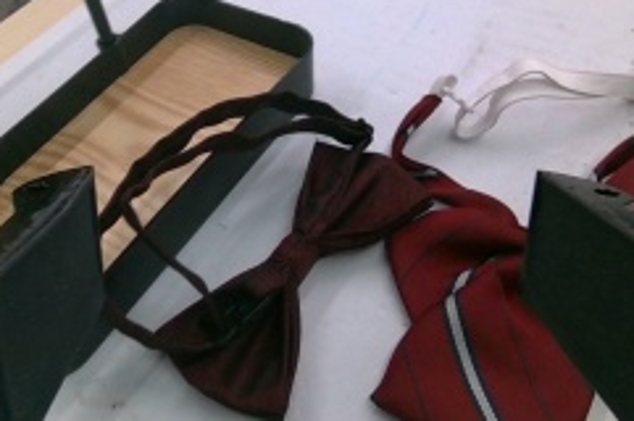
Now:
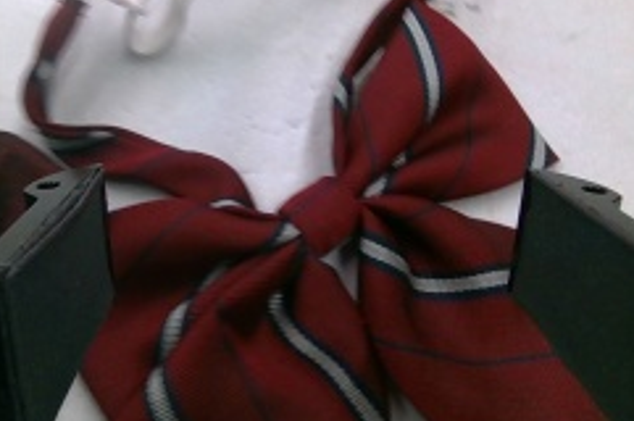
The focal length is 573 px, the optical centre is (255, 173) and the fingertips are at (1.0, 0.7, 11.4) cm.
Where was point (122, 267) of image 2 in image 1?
[434, 240]
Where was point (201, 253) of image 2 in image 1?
[487, 242]
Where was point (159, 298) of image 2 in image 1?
[455, 262]
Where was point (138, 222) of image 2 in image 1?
[451, 216]
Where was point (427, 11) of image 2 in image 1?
out of view
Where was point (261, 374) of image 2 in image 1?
[515, 316]
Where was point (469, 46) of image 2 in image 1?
out of view
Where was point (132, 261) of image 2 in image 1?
[441, 238]
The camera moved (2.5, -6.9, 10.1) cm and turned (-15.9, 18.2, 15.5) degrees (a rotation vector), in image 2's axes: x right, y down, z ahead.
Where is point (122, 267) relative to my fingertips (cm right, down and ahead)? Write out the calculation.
Match in image 1: (434, 240)
Lens distortion: small
Without the rotation = (434, 240) rotated by (15.9, -18.2, -15.5) degrees = (238, 56)
Parallax in y = 56 - 267 = -211 px
Pixels from centre = 56 - 173 = -117 px
Depth = (focal length * move down - pixels from centre * move ahead) / parallax = (573 * (-6.9) - (-117) * 10.1) / (-211) = (-3953.7 - (-1181.7)) / (-211) = -2772 / (-211) = 13.1 cm
Right of the camera = (x - centre x) * depth / focal length = (122 - 255) * 13.1 / 573 = -3.0 cm
Down from the camera = (y - centre y) * depth / focal length = (267 - 173) * 13.1 / 573 = 2.1 cm
From the fingertips = (right, down, depth) - fingertips = (-3.0, 2.1, 13.1) - (1.0, 0.7, 11.4) = (-4.0, 1.4, 1.7) cm
Would the fingertips close on that exact spot? no
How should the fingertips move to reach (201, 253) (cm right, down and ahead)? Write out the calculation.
Match in image 1: (487, 242)
Lens distortion: small
Without the rotation = (487, 242) rotated by (15.9, -18.2, -15.5) degrees = (285, 46)
Parallax in y = 46 - 253 = -207 px
Pixels from centre = 46 - 173 = -127 px
Depth = (focal length * move down - pixels from centre * move ahead) / parallax = (573 * (-6.9) - (-127) * 10.1) / (-207) = (-3953.7 - (-1282.7)) / (-207) = -2671 / (-207) = 12.9 cm
Right of the camera = (x - centre x) * depth / focal length = (201 - 255) * 12.9 / 573 = -1.2 cm
Down from the camera = (y - centre y) * depth / focal length = (253 - 173) * 12.9 / 573 = 1.8 cm
From the fingertips = (right, down, depth) - fingertips = (-1.2, 1.8, 12.9) - (1.0, 0.7, 11.4) = (-2.2, 1.1, 1.5) cm
Would the fingertips close on that exact spot? maybe
